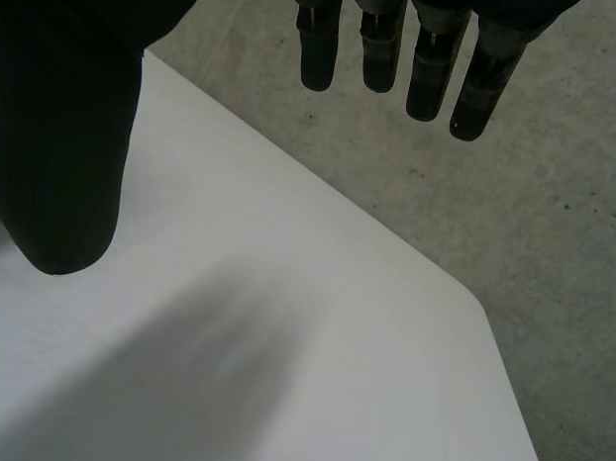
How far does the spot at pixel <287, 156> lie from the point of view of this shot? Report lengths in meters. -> It's about 0.701 m away.
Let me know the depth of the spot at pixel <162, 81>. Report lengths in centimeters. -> 62.1 cm from the camera.
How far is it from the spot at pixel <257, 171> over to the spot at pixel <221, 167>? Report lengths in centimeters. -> About 7.5 cm apart.
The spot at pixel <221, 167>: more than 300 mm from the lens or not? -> Yes.
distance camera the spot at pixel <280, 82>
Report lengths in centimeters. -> Depth: 68.0 cm.
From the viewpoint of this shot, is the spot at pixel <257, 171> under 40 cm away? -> No.
